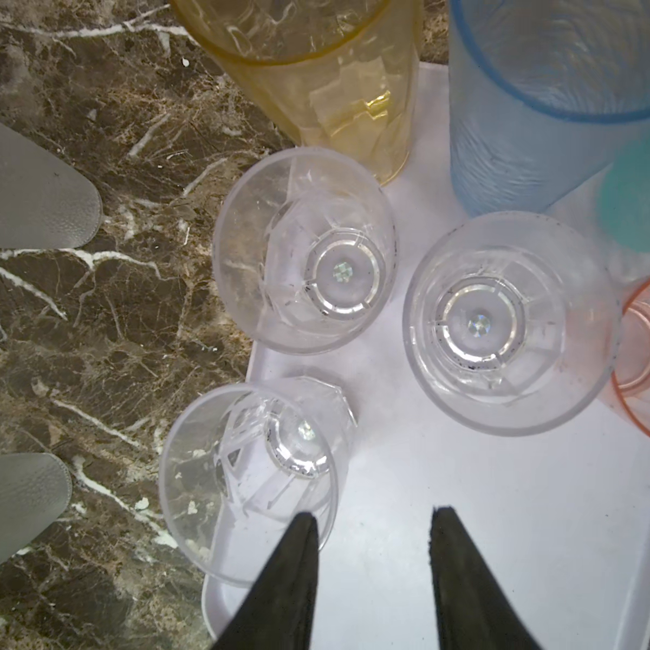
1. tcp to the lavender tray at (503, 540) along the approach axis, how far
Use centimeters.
8.5
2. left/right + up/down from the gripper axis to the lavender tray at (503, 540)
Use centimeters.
8.3 to the right, then 13.1 down
